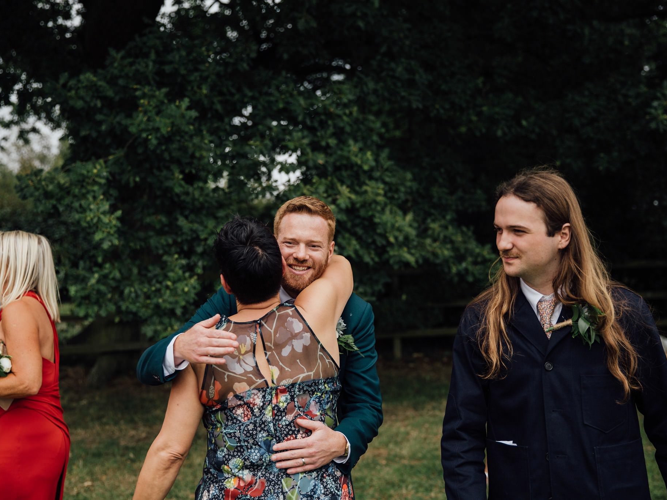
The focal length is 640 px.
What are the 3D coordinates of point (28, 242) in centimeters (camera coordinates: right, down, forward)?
(-175, -4, 362)

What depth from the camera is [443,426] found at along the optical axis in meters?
2.48

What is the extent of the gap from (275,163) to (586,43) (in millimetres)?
4748

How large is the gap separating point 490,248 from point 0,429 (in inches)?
281

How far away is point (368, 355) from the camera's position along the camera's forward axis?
2757 millimetres

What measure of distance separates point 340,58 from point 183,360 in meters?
7.56

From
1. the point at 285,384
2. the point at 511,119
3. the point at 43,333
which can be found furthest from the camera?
the point at 511,119

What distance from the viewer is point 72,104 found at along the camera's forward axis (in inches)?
266

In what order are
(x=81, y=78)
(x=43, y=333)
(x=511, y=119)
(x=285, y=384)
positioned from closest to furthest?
(x=285, y=384), (x=43, y=333), (x=81, y=78), (x=511, y=119)

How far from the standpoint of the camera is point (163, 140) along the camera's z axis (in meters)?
6.70

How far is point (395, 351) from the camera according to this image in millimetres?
12846

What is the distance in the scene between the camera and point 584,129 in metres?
8.69

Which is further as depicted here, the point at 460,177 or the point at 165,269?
the point at 460,177

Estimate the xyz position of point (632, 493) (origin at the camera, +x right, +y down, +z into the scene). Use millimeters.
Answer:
(1117, 912, 2398)

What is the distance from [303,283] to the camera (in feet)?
8.94

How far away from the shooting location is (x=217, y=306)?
9.20 feet

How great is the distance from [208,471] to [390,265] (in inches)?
251

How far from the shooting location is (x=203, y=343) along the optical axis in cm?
218

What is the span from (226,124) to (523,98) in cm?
450

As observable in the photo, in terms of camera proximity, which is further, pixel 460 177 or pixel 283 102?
pixel 460 177

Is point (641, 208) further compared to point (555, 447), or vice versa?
point (641, 208)

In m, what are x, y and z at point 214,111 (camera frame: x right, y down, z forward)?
(-1.38, -1.61, 7.34)

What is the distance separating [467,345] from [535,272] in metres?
0.40
